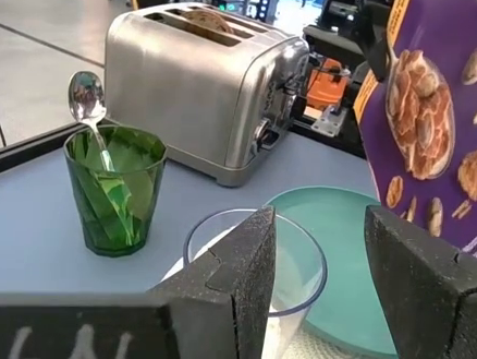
Depth of the spoon seen at 85,98 from the viewer? A rough figure will do.

339 mm

How far should the end effector advance along its axis to be level with the toaster seen at 204,84? A rough figure will do.

369 mm

The toaster seen at 204,84 sideways from the fingers: how far? A rough figure will do.

left by 120 mm

Find the left/right offset of the spoon seen at 85,98 relative to the tips of the gripper. A rough figure will do.

left by 207 mm

